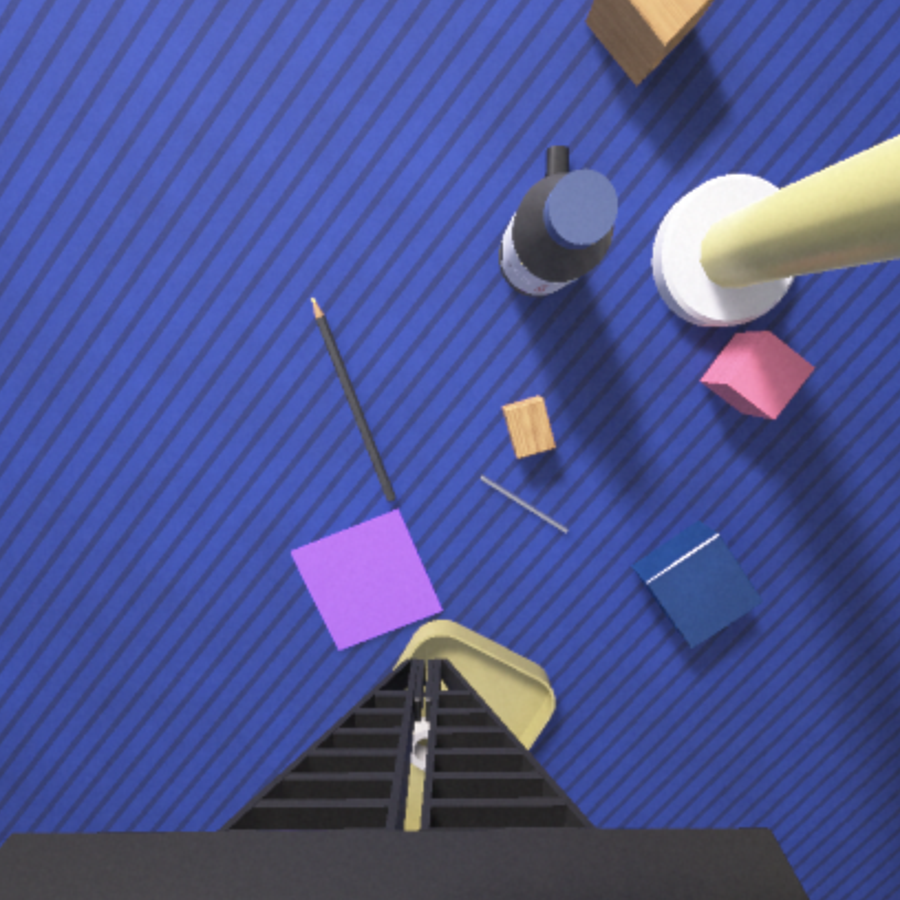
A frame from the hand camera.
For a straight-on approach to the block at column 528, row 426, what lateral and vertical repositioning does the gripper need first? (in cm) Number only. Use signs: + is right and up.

[+5.1, +0.3]

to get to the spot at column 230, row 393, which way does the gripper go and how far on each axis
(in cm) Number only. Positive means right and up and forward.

[-14.7, +2.2, +25.4]

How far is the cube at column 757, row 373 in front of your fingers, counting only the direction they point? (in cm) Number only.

22.9

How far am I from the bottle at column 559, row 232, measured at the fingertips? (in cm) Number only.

19.0

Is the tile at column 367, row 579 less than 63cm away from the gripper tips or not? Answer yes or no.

Yes.

